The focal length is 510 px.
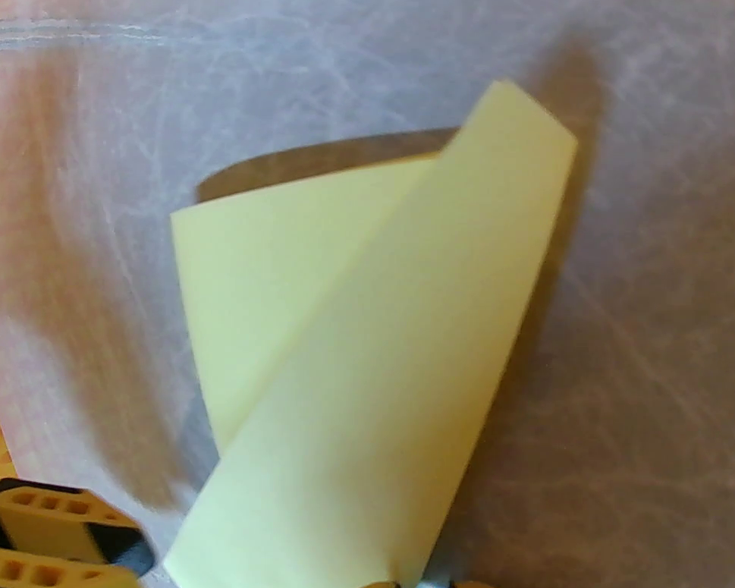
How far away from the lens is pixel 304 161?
0.288ft

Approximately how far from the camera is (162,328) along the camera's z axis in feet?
0.43

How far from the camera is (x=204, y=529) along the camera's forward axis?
0.465ft

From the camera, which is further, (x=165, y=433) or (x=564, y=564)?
(x=165, y=433)

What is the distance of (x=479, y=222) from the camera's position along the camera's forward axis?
69 mm

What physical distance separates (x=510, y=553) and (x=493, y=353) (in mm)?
37

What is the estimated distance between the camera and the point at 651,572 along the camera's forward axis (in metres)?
0.06

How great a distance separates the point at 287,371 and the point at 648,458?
0.217 ft

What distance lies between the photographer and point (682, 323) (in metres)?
0.06

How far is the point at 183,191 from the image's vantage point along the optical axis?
113 mm

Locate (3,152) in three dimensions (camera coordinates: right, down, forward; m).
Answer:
(-0.231, -0.093, 0.242)

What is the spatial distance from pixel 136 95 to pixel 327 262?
3.39 inches

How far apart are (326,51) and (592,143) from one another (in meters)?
0.05

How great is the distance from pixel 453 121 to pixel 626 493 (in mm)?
59

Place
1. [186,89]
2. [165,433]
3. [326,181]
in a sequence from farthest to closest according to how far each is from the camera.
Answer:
1. [165,433]
2. [186,89]
3. [326,181]

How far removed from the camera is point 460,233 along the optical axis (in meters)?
0.07

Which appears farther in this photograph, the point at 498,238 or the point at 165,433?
the point at 165,433

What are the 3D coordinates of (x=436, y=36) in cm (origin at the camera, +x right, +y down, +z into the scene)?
(0.9, -3.9, 6.8)

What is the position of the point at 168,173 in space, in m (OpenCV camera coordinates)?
(-0.050, -0.030, 0.116)

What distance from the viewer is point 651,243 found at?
5.6 centimetres

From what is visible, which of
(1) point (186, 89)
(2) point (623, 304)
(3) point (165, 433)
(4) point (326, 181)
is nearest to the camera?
(2) point (623, 304)

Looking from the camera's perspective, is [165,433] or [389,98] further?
[165,433]

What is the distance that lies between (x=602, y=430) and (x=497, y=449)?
17 millimetres
